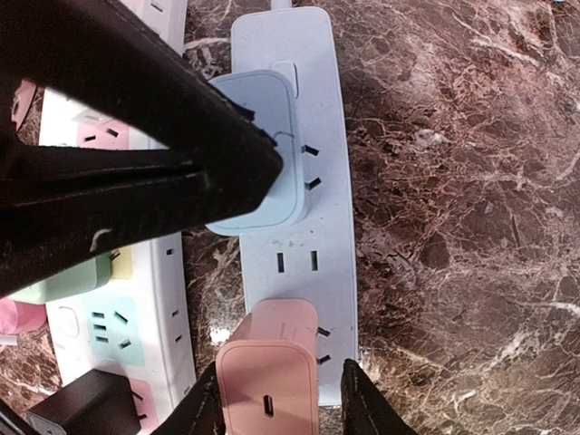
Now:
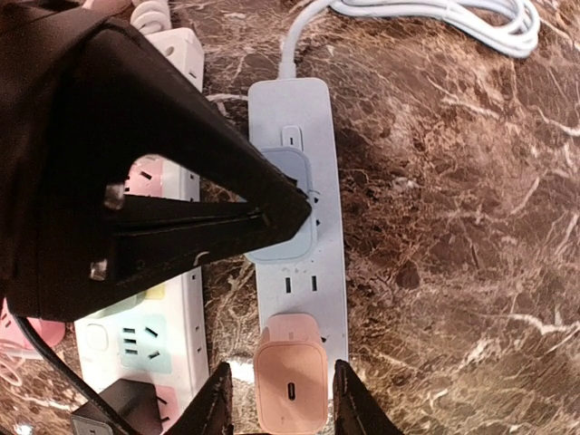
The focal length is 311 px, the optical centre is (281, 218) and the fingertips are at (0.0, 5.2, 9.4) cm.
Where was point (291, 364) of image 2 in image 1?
[267, 371]
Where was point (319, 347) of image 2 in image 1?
[304, 350]
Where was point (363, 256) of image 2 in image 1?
[380, 226]
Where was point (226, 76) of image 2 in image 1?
[212, 19]
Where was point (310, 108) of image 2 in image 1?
[307, 40]
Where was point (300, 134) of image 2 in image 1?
[294, 71]
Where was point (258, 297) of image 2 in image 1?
[243, 277]
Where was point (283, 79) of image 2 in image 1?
[274, 10]
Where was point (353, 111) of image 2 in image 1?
[365, 50]
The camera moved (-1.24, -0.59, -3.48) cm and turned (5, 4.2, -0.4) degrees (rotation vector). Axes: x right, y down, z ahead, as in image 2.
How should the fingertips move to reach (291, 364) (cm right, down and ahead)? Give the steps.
Match in image 1: (267, 371)
Lens distortion: noticeable, but triangulation still works here
Without the rotation = (267, 371) rotated by (-5, -4.2, 0.4) degrees = (242, 407)
Parallax in x = 242 - 291 = -49 px
Pixels from centre = 242 - 281 = -39 px
Depth = (focal length × move right - pixels from centre × move ahead) / parallax = (311 × (-1.24) - (-39) × (-3.48)) / (-49) = (-385.64 - 135.72) / (-49) = -521.36 / (-49) = 10.6 cm
Right of the camera ≈ 0.3 cm
Down from the camera ≈ 5.3 cm
Offset = (right, down, depth) - fingertips = (0.3, 5.3, 10.6) - (0.0, 5.2, 9.4) = (0.3, 0.1, 1.2) cm
Between the fingers? maybe
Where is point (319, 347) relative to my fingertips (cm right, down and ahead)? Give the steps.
Match in image 1: (304, 350)
Lens distortion: small
Without the rotation = (304, 350) rotated by (-5, -4.2, 0.4) degrees = (281, 383)
Parallax in x = 281 - 319 = -38 px
Pixels from centre = 281 - 281 = 0 px
Depth = (focal length × move right - pixels from centre × move ahead) / parallax = (311 × (-1.24) - 0 × (-3.48)) / (-38) = (-385.64 - 0) / (-38) = -385.64 / (-38) = 10.1 cm
Right of the camera ≈ 1.3 cm
Down from the camera ≈ 4.5 cm
Offset = (right, down, depth) - fingertips = (1.3, 4.5, 10.1) - (0.0, 5.2, 9.4) = (1.3, -0.7, 0.7) cm
Between the fingers? maybe
